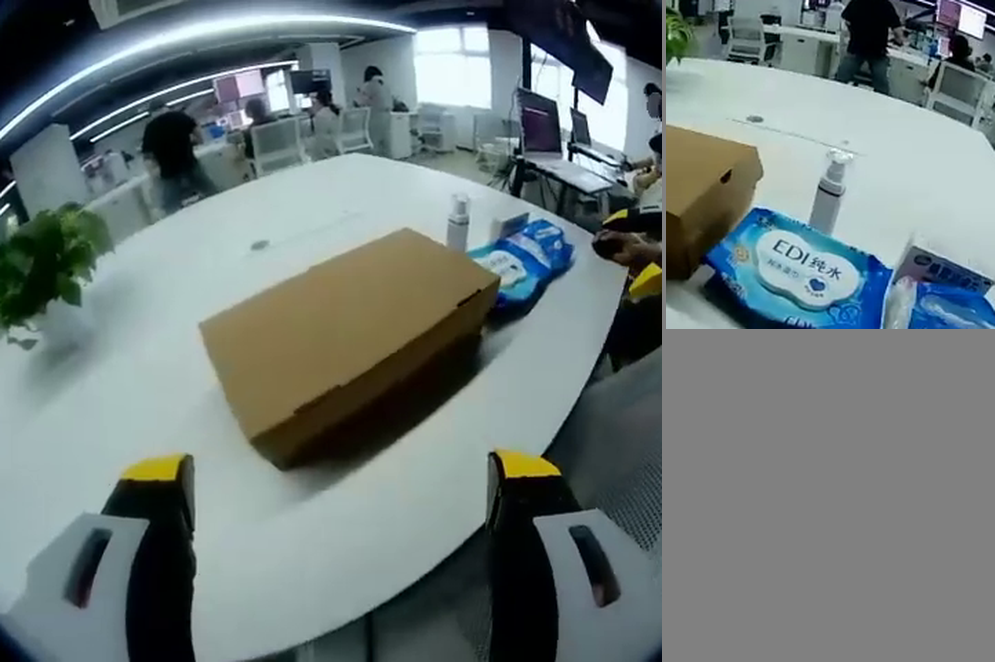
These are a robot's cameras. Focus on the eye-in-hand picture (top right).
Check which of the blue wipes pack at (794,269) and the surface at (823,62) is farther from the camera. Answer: The surface at (823,62).
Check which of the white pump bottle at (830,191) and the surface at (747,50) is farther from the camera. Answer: The surface at (747,50).
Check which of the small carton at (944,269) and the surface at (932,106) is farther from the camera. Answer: The surface at (932,106).
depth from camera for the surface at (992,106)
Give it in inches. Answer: About 107.9 inches.
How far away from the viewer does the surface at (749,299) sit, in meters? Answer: About 0.239 meters.
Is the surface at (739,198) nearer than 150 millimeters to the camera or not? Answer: No.
